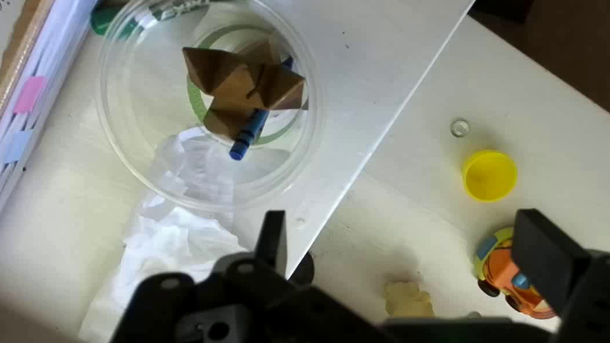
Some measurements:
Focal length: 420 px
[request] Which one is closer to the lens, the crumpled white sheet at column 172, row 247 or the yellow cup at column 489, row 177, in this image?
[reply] crumpled white sheet
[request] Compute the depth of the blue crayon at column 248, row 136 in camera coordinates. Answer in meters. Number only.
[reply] 0.236
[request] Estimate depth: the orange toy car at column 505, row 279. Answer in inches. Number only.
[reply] 19.7
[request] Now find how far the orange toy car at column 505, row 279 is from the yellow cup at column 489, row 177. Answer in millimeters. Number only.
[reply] 122
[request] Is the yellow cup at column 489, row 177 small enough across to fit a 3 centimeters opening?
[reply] No
